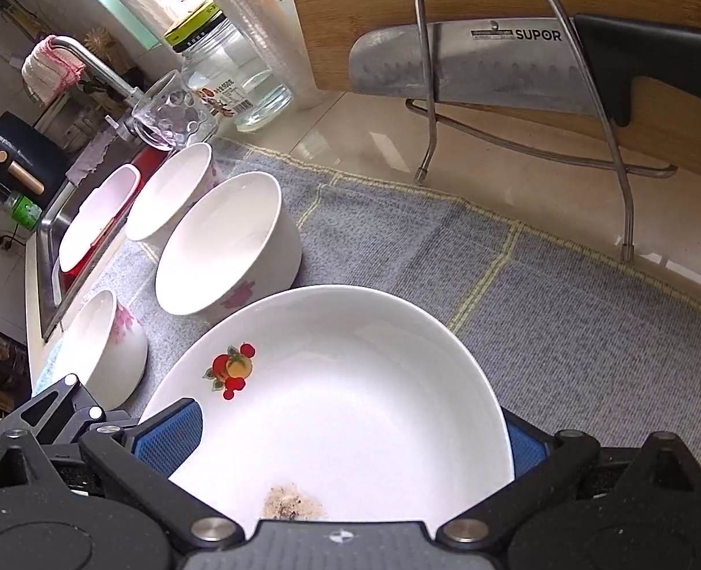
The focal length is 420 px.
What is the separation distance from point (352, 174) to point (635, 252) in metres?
0.205

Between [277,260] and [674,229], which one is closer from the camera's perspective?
[674,229]

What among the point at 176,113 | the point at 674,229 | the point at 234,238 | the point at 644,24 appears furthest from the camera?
the point at 176,113

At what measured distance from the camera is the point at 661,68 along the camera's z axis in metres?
0.106

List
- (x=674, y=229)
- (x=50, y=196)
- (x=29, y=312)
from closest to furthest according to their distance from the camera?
(x=674, y=229), (x=29, y=312), (x=50, y=196)

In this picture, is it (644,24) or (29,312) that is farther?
(29,312)

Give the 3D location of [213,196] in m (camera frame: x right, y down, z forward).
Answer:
(-0.101, -0.066, 0.300)

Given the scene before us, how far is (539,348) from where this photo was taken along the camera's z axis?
0.183 m

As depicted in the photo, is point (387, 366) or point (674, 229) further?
point (674, 229)

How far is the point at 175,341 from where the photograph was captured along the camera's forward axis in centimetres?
31.9

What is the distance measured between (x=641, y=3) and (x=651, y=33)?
0.021 meters

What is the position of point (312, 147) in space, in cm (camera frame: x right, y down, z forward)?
(-3.3, -12.2, 36.6)

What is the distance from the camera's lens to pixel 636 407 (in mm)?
146

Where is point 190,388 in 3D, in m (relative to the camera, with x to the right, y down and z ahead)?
(-0.068, 0.044, 0.170)

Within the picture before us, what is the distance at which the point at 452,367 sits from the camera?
0.410 ft

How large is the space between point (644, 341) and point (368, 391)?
0.127 meters

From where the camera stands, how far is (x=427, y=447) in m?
0.125

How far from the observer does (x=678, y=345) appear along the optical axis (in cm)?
14.8

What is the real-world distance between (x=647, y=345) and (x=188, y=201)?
0.322m

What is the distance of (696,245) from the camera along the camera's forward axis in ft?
0.531

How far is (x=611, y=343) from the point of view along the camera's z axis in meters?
0.166

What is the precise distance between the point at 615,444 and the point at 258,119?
43.9cm

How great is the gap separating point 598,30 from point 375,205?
0.185 meters
